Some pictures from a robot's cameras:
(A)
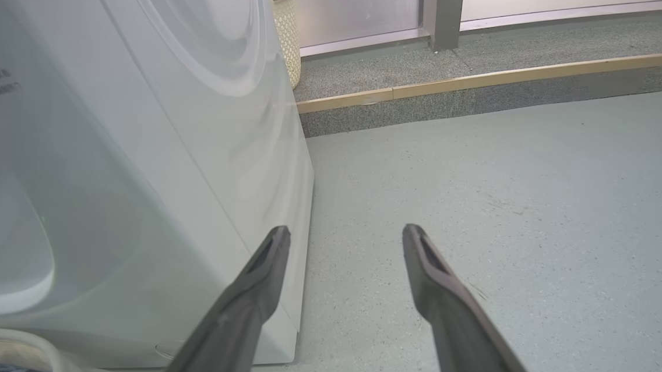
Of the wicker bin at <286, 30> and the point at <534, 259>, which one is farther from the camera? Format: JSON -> {"value": "wicker bin at <286, 30>"}
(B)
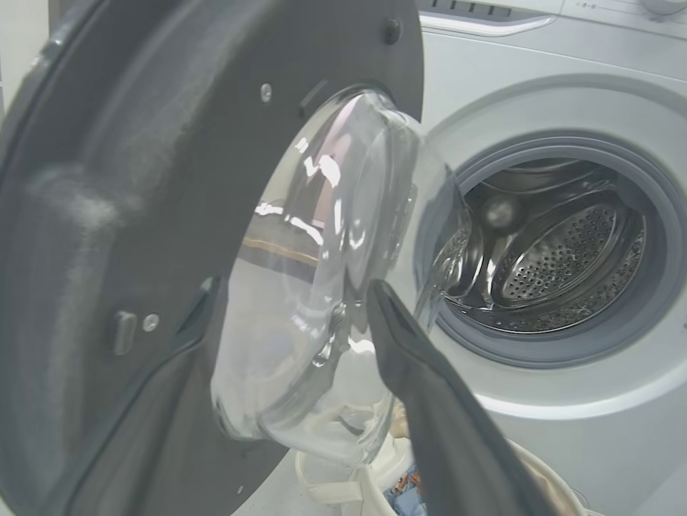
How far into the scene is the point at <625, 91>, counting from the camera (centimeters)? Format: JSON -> {"value_cm": 42.6}
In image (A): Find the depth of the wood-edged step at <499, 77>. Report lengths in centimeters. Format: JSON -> {"value_cm": 79.5}
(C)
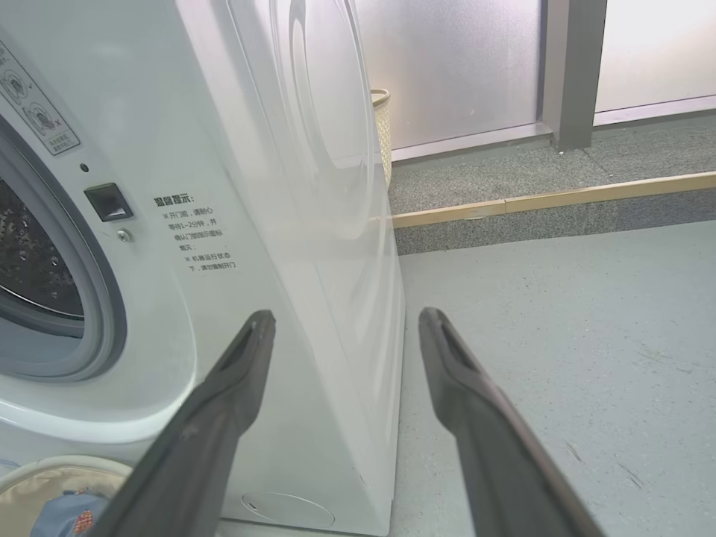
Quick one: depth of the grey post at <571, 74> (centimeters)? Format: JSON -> {"value_cm": 90.0}
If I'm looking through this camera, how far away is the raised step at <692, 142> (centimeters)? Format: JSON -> {"value_cm": 89.1}
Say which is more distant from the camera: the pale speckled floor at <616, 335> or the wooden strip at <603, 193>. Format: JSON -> {"value": "wooden strip"}
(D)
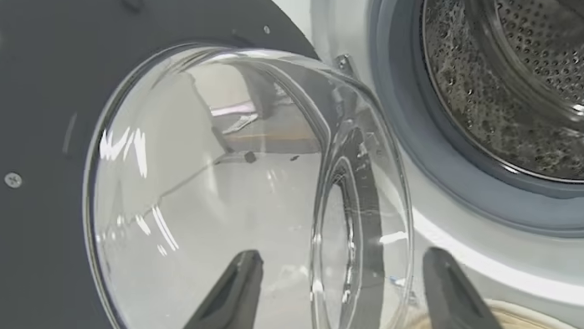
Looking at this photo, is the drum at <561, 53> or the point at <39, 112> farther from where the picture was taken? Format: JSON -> {"value": "drum at <561, 53>"}
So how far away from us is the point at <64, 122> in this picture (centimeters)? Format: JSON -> {"value_cm": 24.6}
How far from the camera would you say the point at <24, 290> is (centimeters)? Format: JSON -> {"value_cm": 21.3}
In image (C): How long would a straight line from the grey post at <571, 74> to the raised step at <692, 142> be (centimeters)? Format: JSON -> {"value_cm": 34.1}
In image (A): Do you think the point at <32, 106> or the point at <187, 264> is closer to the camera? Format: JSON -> {"value": "point at <32, 106>"}
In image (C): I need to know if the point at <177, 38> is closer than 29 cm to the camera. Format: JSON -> {"value": true}
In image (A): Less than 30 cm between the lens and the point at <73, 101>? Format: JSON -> {"value": true}
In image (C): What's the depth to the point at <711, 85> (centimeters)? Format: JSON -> {"value_cm": 96.3}
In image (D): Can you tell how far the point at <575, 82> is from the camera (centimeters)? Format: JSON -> {"value_cm": 65.4}
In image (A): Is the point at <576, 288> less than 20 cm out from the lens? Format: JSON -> {"value": false}
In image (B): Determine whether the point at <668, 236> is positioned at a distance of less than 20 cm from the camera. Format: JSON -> {"value": false}
